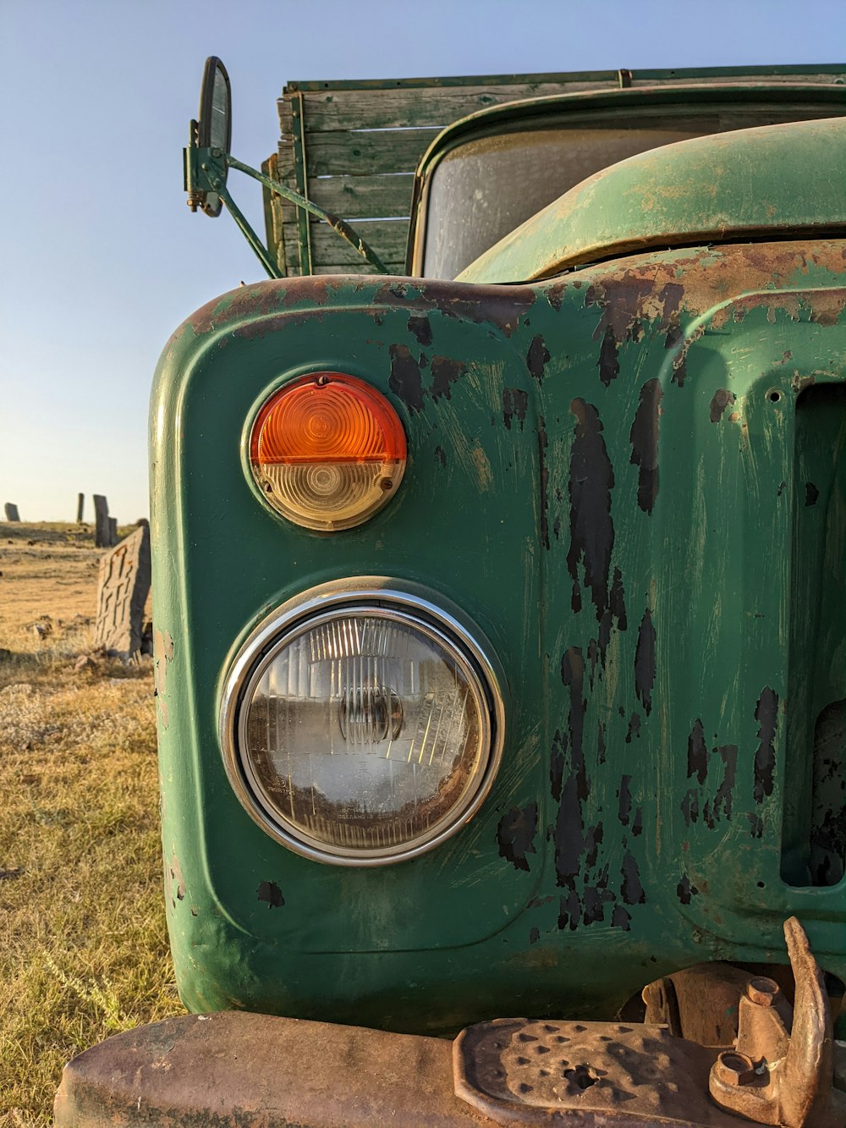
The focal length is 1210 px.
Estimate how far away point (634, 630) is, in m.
1.362
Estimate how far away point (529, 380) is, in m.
1.372
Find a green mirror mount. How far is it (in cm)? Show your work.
Location: (220, 162)
Opposite edges: (193, 121), (378, 272)
Apparent span = sqrt((378 - 193)^2 + (272 - 121)^2) = 239 px
Real span: about 40.7 cm
Depth = focal length * real span / apparent span = 1210 * 40.7 / 239 = 206.1 cm
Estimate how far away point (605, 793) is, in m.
1.361
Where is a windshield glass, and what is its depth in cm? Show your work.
Location: (513, 185)
Opposite edges: (428, 228), (699, 133)
Apparent span = sqrt((699 - 428)^2 + (228 - 133)^2) = 287 px
Real span: about 51.3 cm
Depth = focal length * real span / apparent span = 1210 * 51.3 / 287 = 216.3 cm
